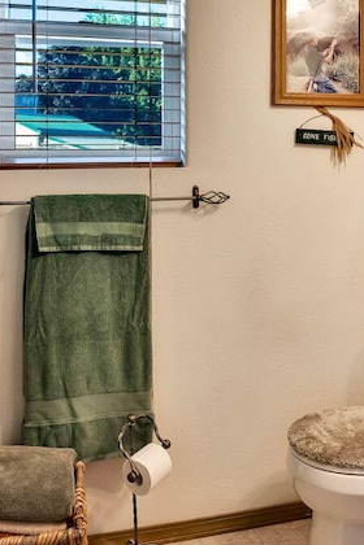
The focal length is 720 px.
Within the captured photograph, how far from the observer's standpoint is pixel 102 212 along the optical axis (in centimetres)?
234

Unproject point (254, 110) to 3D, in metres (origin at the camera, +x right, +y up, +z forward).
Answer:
(0.25, 0.56, 2.43)

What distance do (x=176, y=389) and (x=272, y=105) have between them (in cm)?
103

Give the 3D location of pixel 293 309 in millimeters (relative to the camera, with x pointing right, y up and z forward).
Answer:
(399, -126, 2596)

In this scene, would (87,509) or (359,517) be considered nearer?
(359,517)

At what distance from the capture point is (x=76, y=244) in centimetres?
232

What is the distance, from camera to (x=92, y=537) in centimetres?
254

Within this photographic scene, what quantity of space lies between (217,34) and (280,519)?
173cm

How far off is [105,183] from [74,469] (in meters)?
0.87

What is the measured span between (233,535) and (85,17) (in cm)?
183

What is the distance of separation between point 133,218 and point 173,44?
615mm

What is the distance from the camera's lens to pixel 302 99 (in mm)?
2451

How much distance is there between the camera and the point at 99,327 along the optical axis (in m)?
2.39

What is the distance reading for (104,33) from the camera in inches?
91.5

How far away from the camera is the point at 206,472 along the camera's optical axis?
2.62 m

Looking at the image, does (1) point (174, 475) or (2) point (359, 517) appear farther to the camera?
(1) point (174, 475)

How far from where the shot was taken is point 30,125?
233cm

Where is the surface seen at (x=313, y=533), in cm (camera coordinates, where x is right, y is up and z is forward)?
(41, -77, 231)

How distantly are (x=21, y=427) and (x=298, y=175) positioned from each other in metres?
1.22

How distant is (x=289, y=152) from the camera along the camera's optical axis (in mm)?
2492
